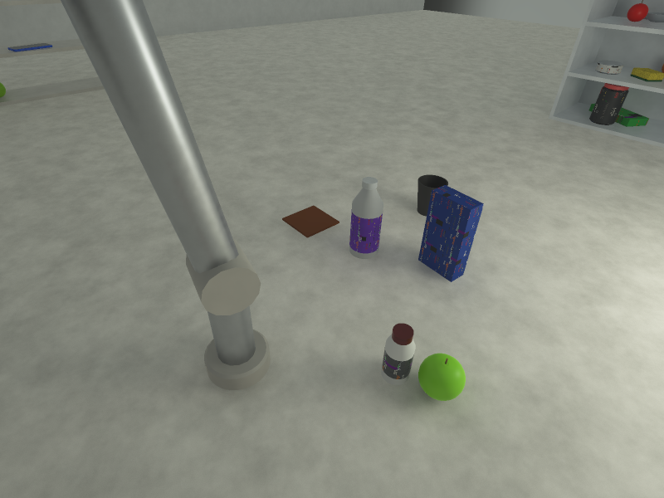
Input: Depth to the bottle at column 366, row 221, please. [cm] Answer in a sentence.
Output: It's about 78.8 centimetres away.
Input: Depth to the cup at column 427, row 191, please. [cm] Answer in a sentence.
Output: It's about 94.4 centimetres away.
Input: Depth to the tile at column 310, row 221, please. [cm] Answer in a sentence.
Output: It's about 95.1 centimetres away.
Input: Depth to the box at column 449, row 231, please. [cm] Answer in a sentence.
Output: It's about 74.8 centimetres away.
